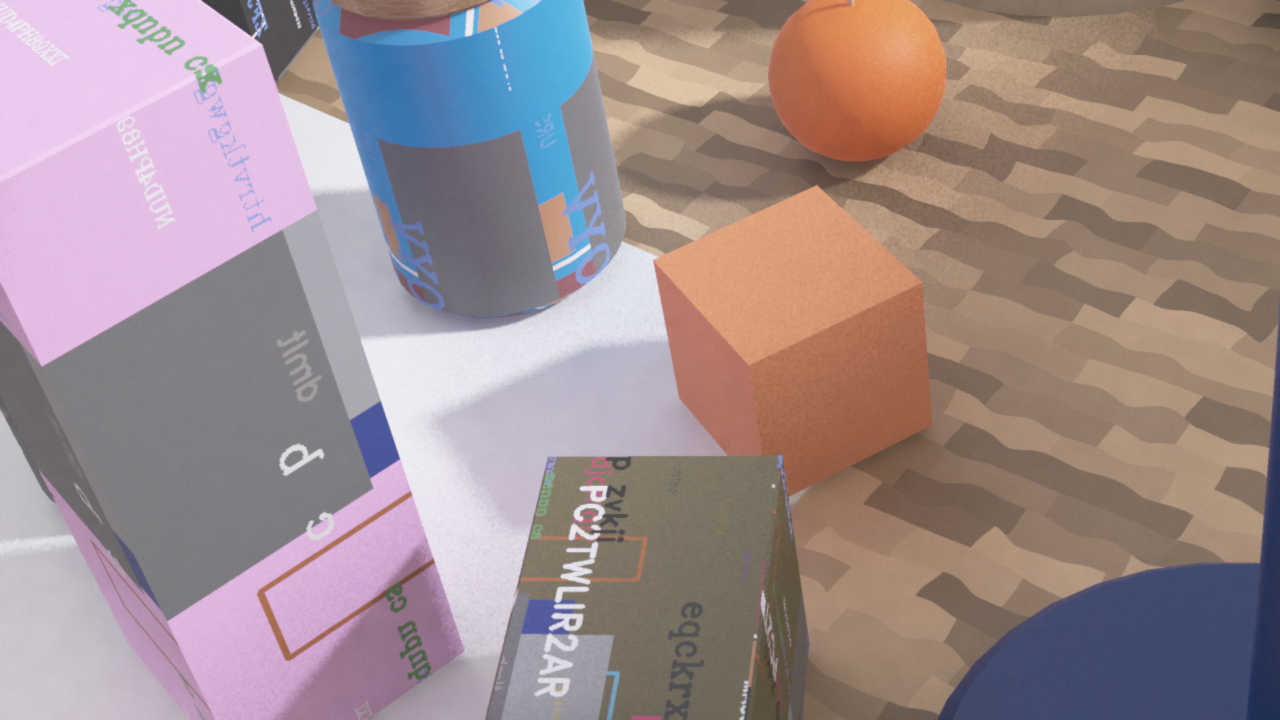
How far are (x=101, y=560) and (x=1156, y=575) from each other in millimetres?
269

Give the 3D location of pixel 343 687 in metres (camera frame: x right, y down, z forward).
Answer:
(-0.077, 0.085, 0.501)

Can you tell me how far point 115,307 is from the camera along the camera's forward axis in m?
0.401

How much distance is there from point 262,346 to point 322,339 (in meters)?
0.016

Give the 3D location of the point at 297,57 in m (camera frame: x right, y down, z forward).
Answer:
(-0.137, -0.121, 0.769)

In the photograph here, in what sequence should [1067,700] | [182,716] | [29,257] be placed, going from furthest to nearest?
[182,716], [1067,700], [29,257]

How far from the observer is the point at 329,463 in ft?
1.511

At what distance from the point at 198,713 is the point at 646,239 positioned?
0.232 metres

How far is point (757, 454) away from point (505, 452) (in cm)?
8.5

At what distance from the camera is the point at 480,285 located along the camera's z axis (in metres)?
0.612

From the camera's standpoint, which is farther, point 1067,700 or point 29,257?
point 1067,700

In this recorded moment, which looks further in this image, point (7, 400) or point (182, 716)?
point (182, 716)

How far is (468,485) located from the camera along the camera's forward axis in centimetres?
57.4

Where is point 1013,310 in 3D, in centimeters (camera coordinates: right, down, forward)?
(11.6, -1.5, 59.6)

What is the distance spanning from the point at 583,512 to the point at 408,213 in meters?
0.176

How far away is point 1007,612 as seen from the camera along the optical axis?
510 millimetres

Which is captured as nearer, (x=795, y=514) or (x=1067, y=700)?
(x=1067, y=700)

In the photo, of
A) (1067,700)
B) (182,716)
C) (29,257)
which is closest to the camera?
(29,257)

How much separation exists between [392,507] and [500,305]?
14.8 cm

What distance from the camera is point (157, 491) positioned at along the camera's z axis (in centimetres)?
43.1

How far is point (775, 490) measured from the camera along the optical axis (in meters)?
0.453

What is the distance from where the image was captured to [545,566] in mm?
446

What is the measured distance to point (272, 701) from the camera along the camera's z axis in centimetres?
48.7
